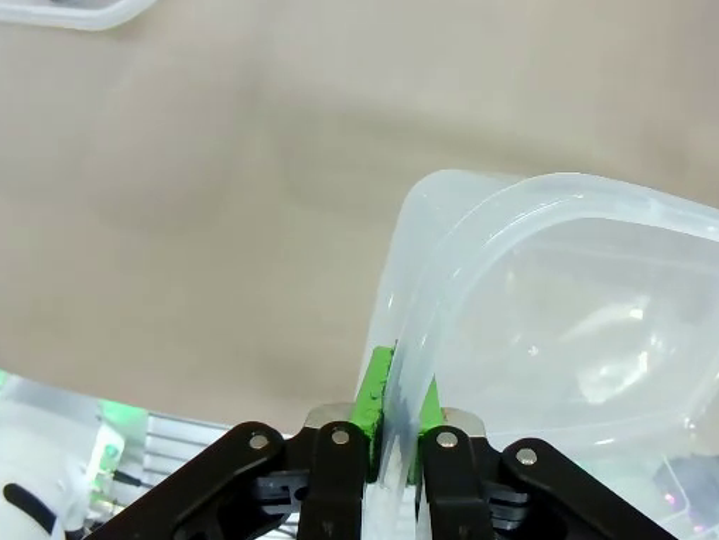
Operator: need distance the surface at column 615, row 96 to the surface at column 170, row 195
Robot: about 351 mm
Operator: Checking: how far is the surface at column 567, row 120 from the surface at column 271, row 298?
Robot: about 264 mm
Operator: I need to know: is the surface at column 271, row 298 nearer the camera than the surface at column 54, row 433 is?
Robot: yes
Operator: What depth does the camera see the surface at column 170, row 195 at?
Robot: about 331 mm
